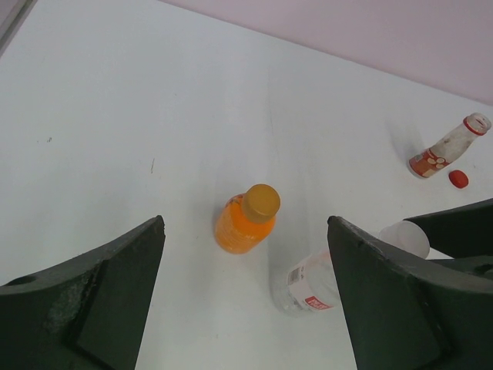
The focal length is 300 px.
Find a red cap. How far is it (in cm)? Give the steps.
Position in the image: (458, 179)
Opposite edges: (451, 171), (465, 186)
Span in the image = sqrt((465 - 451)**2 + (186 - 171)**2) = 21 px
Physical span ~ 4.1 cm
Distance from the camera = focal length * physical span / span in the image = 300 * 4.1 / 21 = 58.6 cm
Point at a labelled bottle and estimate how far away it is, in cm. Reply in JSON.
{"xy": [437, 153], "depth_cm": 54.8}
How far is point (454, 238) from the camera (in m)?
0.24
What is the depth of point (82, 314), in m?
0.08
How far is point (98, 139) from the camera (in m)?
0.42
